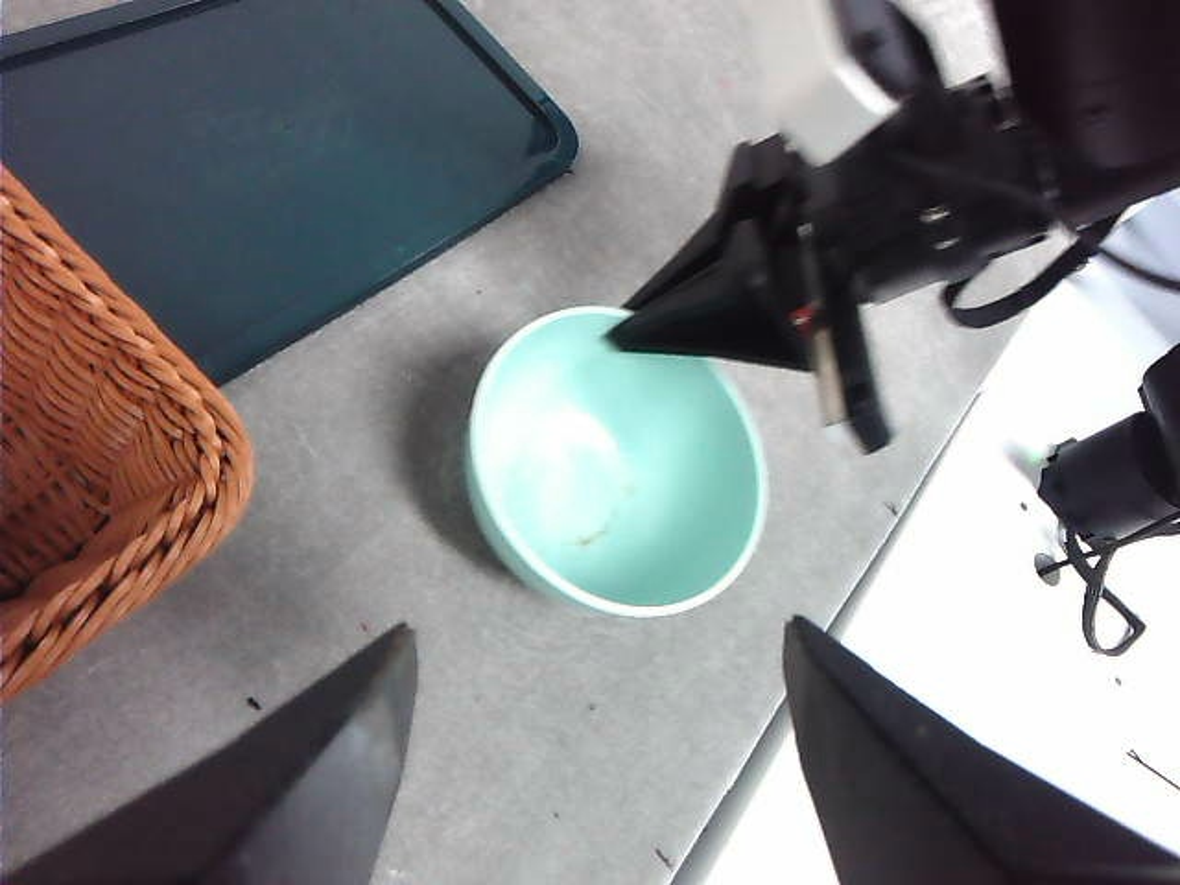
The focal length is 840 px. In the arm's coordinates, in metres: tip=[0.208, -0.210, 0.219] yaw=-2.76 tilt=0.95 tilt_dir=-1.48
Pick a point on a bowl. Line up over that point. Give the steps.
Bowl: pixel (618, 471)
Going straight down, the gripper lands at: (387, 817)
Gap right in the image ≈ 0.080 m
Gap up in the image ≈ 0.141 m
Image right, in the arm's axes = (cos(yaw), sin(yaw)) = (cos(-2.76), sin(-2.76)) = (-0.928, -0.372)
Image up, in the arm's axes = (-sin(yaw), cos(yaw)) = (0.372, -0.928)
Move = gap right · image right + gap up · image up = 0.080 · (-0.928, -0.372) + 0.141 · (0.372, -0.928) = (-0.022, -0.161) m
Goal = tip + move = (0.208, -0.210) + (-0.022, -0.161) = (0.186, -0.371) m
Distance to move = √((-0.022)² + (-0.161)²) = 0.162 m
Lined up before moving (within 0.02 m)? 0.162 ≥ 0.02, so no
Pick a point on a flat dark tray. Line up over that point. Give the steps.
Flat dark tray: pixel (279, 150)
Going straight down, the gripper lands at: (387, 817)
Gap right in the image ≈ -0.083 m
Gap up in the image ≈ 0.262 m
Image right, in the arm's axes = (cos(yaw), sin(yaw)) = (cos(-2.76), sin(-2.76)) = (-0.928, -0.372)
Image up, in the arm's axes = (-sin(yaw), cos(yaw)) = (0.372, -0.928)
Move = gap right · image right + gap up · image up = -0.083 · (-0.928, -0.372) + 0.262 · (0.372, -0.928) = (0.174, -0.212) m
Goal = tip + move = (0.208, -0.210) + (0.174, -0.212) = (0.382, -0.422) m
Distance to move = √(0.174² + (-0.212)²) = 0.274 m
Lined up before moving (within 0.02 m)? 0.274 ≥ 0.02, so no
